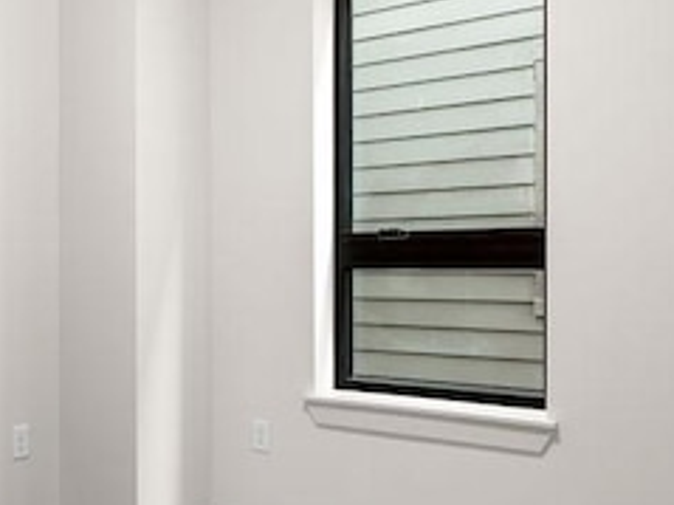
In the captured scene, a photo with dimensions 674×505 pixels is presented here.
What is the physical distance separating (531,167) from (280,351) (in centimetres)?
106

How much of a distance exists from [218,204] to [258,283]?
35 centimetres

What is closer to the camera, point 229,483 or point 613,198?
point 613,198

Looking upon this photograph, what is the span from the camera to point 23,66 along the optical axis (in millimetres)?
2895

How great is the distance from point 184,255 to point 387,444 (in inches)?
38.9

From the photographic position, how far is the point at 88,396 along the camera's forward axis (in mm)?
2943

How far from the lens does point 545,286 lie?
2752mm

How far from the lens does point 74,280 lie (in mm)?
2982

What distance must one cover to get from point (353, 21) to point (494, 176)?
79 cm

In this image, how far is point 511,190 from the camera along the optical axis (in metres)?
2.89

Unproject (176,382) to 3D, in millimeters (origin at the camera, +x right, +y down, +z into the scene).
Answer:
(-601, 479, 3051)

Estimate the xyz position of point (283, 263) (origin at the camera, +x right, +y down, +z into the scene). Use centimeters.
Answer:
(-21, 4, 309)

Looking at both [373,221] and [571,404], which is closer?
[571,404]

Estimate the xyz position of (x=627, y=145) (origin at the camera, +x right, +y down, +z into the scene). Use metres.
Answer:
(0.78, -0.29, 2.55)

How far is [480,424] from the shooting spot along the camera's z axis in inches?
108

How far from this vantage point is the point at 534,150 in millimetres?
2855

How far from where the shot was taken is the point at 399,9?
10.2ft

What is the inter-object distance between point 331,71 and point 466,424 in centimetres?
133

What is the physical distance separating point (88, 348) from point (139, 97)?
2.98 ft

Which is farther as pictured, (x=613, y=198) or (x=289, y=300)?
(x=289, y=300)

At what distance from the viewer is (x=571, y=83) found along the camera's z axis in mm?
2628
